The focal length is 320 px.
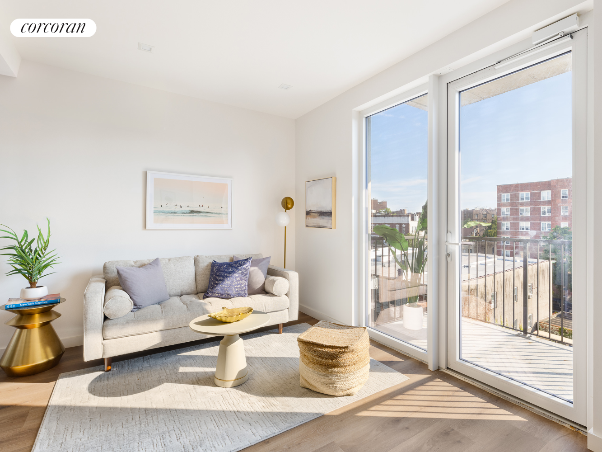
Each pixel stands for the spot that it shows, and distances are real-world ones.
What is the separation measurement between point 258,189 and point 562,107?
325 centimetres

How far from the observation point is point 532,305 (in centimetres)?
220

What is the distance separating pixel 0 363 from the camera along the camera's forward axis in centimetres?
254

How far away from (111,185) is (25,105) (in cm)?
100

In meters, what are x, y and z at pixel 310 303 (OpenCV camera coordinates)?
(0.14, 1.06, 4.30)

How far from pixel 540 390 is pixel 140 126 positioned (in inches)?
170

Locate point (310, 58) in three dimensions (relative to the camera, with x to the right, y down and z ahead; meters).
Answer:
(0.09, -1.57, 2.95)

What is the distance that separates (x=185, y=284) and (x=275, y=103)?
8.19ft

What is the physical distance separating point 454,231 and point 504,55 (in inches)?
53.5

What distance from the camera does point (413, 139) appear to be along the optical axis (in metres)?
3.06

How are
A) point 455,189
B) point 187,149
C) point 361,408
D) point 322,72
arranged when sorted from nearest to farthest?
1. point 361,408
2. point 455,189
3. point 322,72
4. point 187,149

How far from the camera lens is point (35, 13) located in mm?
2358

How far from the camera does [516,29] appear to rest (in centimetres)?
214

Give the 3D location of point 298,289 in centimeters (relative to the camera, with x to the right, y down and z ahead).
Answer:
(-3, 87, 431)

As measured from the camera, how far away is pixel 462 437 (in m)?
1.85

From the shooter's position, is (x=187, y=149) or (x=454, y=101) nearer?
(x=454, y=101)

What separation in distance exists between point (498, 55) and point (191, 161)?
10.6 ft

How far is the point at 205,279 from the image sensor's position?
3615 mm

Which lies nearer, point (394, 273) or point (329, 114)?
point (394, 273)

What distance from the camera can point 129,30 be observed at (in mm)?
2512

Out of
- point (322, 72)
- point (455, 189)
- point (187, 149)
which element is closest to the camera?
point (455, 189)

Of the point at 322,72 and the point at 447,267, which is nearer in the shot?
the point at 447,267

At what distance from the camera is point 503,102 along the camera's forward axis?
93.2 inches
